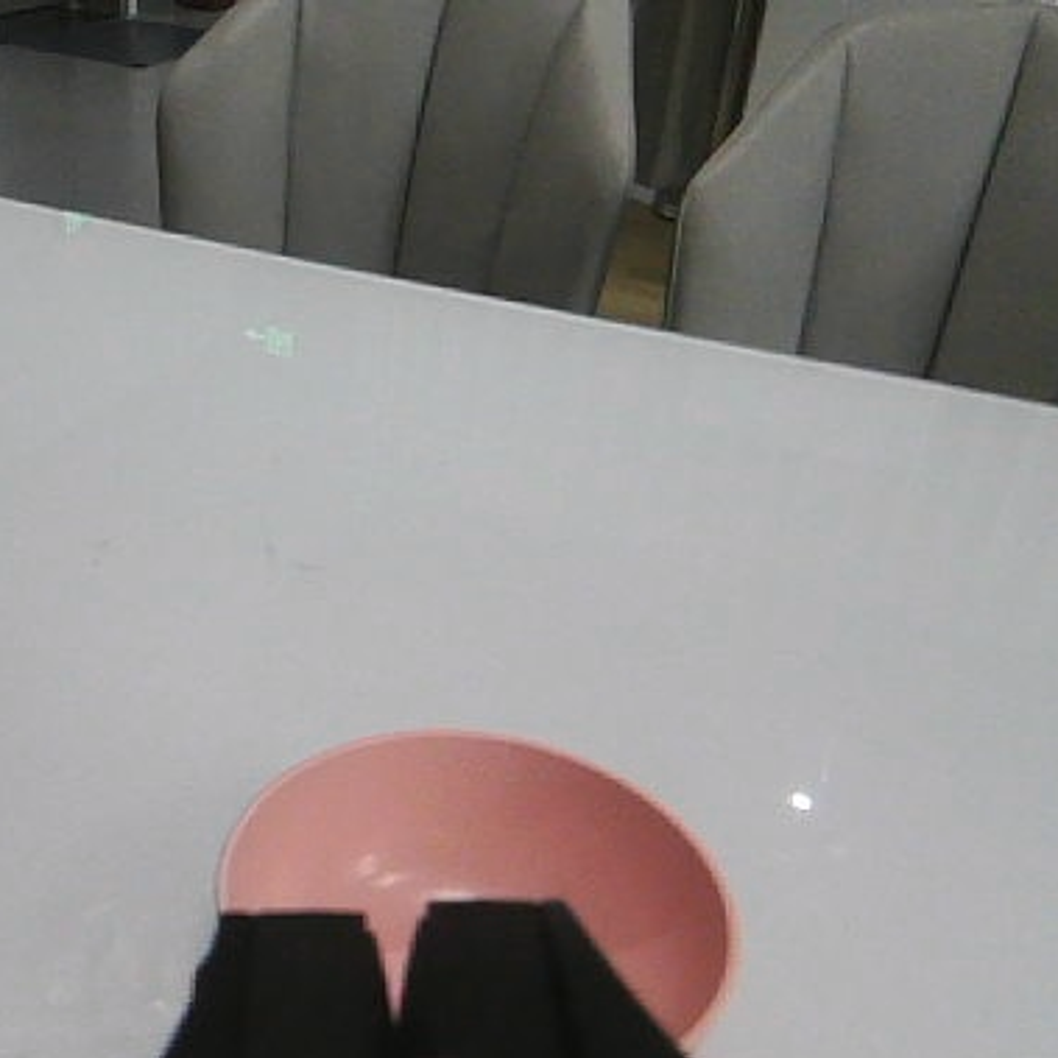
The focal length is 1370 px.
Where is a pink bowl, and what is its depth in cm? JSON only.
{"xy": [386, 824], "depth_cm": 40.7}
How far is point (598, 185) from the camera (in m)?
1.23
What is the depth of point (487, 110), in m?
1.33
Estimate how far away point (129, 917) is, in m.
0.41
